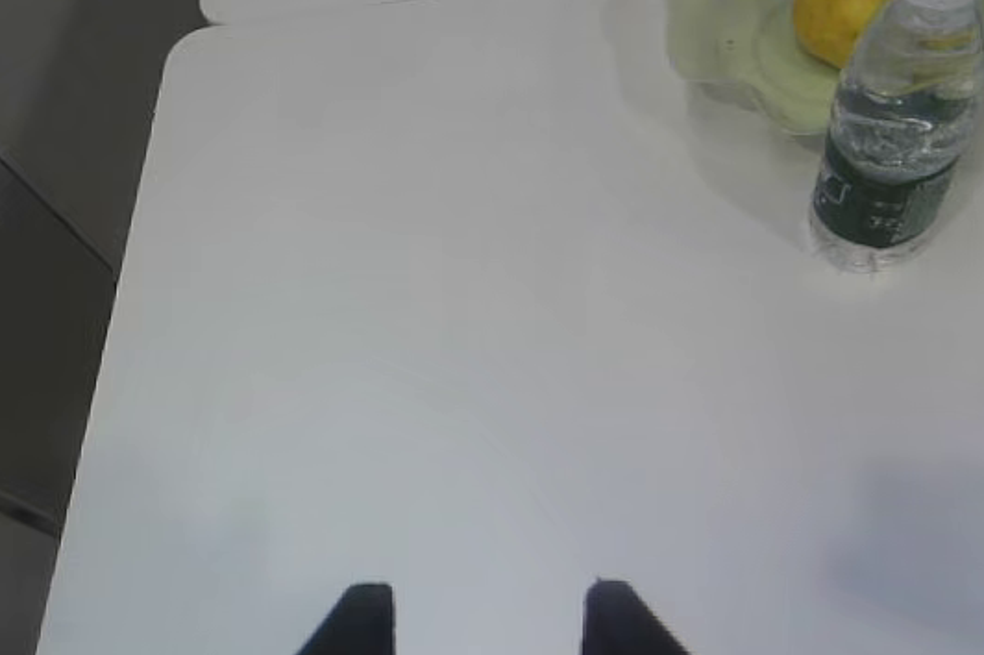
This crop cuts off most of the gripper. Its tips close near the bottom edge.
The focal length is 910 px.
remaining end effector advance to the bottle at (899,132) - 31 centimetres
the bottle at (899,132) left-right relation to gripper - right
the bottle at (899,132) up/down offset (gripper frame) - 4 centimetres up
